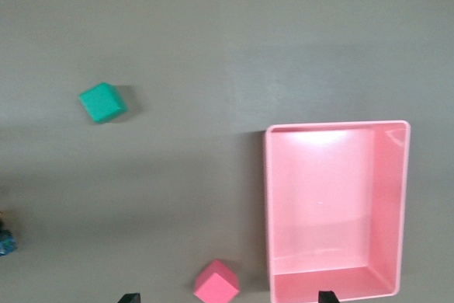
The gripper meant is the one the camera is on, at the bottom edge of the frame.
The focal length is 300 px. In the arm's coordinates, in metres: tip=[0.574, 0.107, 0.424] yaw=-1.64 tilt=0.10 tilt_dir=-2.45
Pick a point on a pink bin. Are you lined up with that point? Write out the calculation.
Pink bin: pixel (268, 217)
Spot straight below the gripper: (226, 177)
Error right in the image ≈ 0.071 m
Error up in the image ≈ -0.061 m
Image right, in the arm's axes = (cos(yaw), sin(yaw)) = (cos(-1.64), sin(-1.64)) = (-0.069, -0.998)
Image up, in the arm's axes = (-sin(yaw), cos(yaw)) = (0.998, -0.069)
Move = error right × image right + error up × image up = 0.071 × (-0.069, -0.998) + (-0.061) × (0.998, -0.069) = (-0.066, -0.067) m
New position = tip + move = (0.574, 0.107) + (-0.066, -0.067) = (0.508, 0.040) m
Length of the move = √((-0.066)² + (-0.067)²) = 0.094 m
Lined up (within 0.02 m)? 0.094 ≥ 0.02, so no
